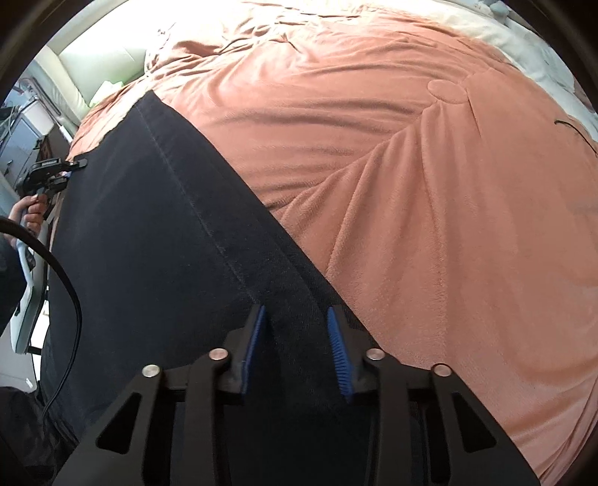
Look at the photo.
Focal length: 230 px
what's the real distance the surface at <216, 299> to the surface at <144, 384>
Somewhere around 7.7 centimetres.
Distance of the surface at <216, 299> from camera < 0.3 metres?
Yes
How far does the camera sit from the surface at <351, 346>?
8.1 centimetres from the camera.
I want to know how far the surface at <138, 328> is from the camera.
It's 12.9 centimetres away.
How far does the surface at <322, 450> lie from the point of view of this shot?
Maybe 8.6 centimetres.
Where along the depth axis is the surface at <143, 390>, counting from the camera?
5.3 centimetres, roughly.
